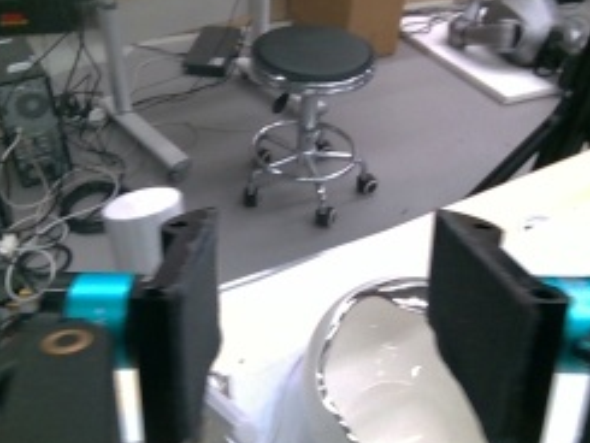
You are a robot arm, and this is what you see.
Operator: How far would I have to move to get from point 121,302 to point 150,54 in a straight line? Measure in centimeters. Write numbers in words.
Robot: Two hundred forty-two centimetres.
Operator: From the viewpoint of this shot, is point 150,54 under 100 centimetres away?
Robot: No.
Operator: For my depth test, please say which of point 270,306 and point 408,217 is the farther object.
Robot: Point 408,217.
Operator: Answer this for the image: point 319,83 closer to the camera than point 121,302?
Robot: No.
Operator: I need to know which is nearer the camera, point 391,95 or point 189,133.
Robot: Point 189,133.
